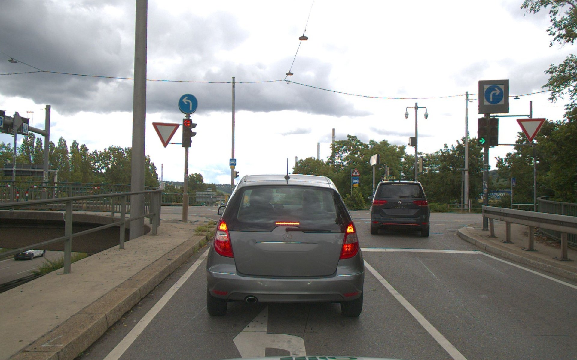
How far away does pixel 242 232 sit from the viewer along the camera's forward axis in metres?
5.06

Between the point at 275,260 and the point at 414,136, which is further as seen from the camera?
the point at 414,136

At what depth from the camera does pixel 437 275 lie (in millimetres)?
8091

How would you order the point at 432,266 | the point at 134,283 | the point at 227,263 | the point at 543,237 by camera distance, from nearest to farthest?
the point at 227,263, the point at 134,283, the point at 432,266, the point at 543,237

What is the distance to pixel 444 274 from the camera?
8129mm

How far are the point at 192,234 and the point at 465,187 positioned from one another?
42173 millimetres

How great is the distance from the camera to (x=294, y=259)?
504 centimetres

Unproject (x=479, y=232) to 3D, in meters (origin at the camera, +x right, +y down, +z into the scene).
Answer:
(5.53, 1.58, 14.40)

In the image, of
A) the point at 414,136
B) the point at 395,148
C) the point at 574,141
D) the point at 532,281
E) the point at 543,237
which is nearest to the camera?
the point at 532,281

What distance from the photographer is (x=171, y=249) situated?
30.3 feet

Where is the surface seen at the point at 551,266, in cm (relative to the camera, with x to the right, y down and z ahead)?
(465, 154, 873)

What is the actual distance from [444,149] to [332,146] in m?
27.4

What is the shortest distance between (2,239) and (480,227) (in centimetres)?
1715

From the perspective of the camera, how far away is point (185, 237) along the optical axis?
36.6ft

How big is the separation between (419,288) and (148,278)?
3.88 m

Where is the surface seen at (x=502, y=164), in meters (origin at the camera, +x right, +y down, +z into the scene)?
(22.74, -1.31, 52.76)

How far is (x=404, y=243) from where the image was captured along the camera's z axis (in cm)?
1232

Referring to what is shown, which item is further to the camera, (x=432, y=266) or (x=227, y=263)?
(x=432, y=266)

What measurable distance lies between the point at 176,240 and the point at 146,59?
14.0ft

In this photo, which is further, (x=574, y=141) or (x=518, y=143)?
(x=518, y=143)

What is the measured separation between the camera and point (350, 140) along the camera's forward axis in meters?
76.0

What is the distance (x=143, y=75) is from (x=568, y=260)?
9846 mm

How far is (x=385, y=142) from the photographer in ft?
201
